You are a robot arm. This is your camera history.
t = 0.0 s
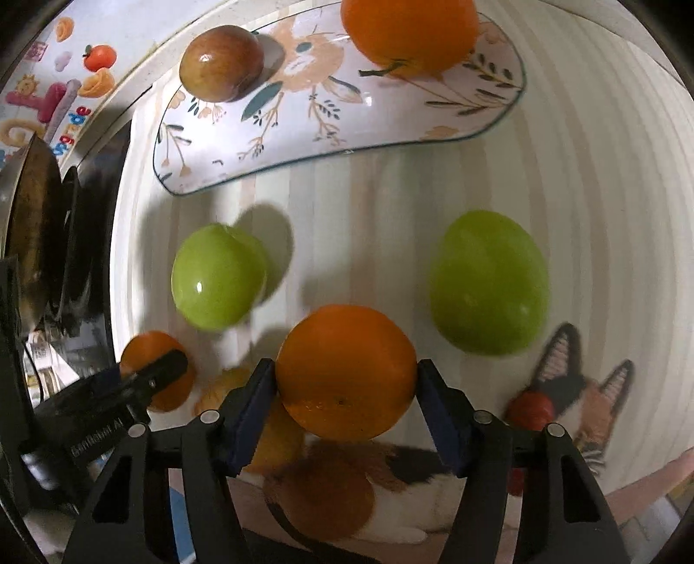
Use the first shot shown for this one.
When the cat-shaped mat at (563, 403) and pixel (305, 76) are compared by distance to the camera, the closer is the cat-shaped mat at (563, 403).
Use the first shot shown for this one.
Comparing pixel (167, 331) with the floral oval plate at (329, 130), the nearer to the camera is the floral oval plate at (329, 130).
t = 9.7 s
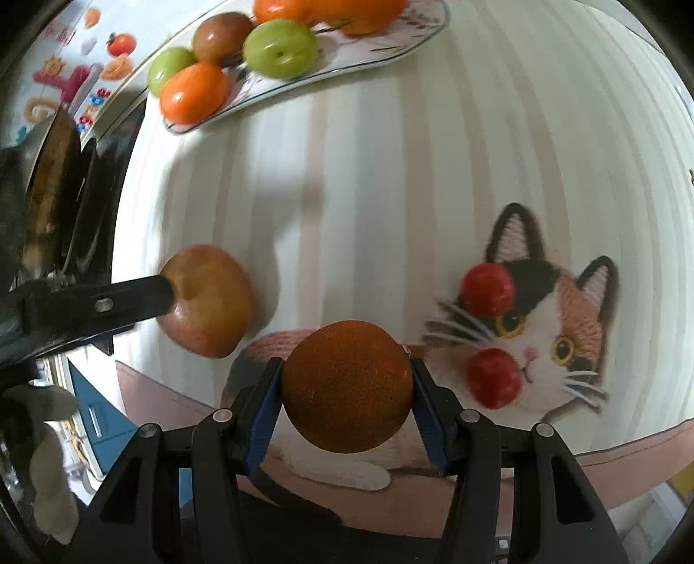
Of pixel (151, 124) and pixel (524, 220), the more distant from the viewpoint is pixel (151, 124).
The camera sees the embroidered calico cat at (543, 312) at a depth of 0.115 metres.
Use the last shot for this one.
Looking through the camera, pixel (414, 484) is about 0.138 metres away.
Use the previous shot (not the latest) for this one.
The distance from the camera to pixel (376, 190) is 0.140 metres.
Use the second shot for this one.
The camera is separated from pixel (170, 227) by 0.206 metres.
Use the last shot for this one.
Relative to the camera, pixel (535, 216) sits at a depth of 0.115 metres.
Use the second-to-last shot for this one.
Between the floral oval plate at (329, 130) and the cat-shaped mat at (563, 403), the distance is 0.218 metres.
